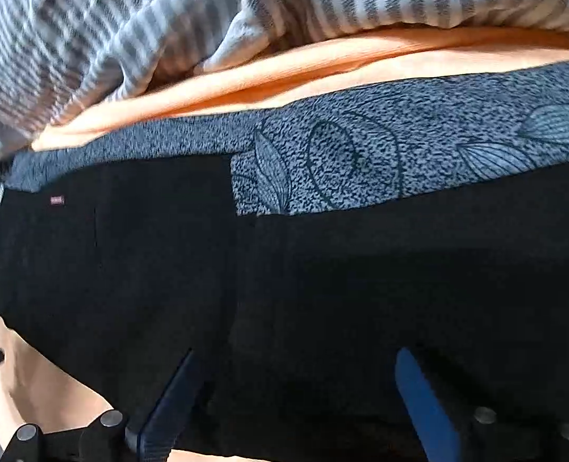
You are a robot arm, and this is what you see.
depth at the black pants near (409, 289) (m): 0.116
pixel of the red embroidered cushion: not in the image
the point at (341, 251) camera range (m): 0.136
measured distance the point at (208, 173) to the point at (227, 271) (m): 0.061
